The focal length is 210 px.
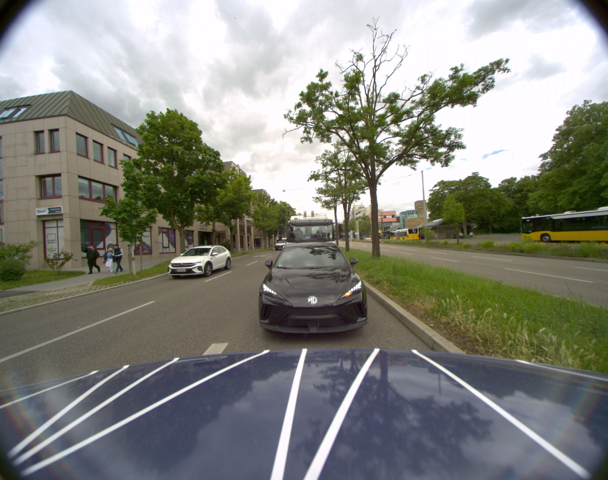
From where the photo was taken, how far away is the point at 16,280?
1097 centimetres

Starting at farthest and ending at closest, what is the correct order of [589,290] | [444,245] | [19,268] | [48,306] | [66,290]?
[444,245]
[19,268]
[66,290]
[48,306]
[589,290]

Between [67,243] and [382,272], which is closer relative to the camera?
[382,272]

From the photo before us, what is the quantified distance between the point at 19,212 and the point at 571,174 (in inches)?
2031

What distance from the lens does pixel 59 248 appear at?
15901mm

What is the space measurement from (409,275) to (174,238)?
90.9 ft

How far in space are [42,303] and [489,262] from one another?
19952mm

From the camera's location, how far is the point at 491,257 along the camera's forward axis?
15247mm

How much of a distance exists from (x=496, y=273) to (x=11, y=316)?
1588 cm

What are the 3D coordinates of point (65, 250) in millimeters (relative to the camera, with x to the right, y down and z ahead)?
(-17770, 572, 15811)

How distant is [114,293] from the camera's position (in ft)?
26.2

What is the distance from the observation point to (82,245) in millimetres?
16355

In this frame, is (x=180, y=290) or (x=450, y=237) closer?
(x=180, y=290)

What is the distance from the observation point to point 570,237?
19.9 meters

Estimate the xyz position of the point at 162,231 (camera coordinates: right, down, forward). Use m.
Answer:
(-16.39, -1.22, 24.56)

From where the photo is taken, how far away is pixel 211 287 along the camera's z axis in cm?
836

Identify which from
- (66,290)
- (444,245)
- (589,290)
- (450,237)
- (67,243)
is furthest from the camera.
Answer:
(450,237)

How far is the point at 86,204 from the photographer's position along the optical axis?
16.5 meters

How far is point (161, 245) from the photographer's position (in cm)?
2419

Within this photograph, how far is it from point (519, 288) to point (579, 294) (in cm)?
110

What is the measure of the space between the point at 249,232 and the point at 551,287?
4098cm

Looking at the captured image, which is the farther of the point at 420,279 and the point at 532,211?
the point at 532,211

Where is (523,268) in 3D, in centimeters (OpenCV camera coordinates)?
(1039, 122, 1018)
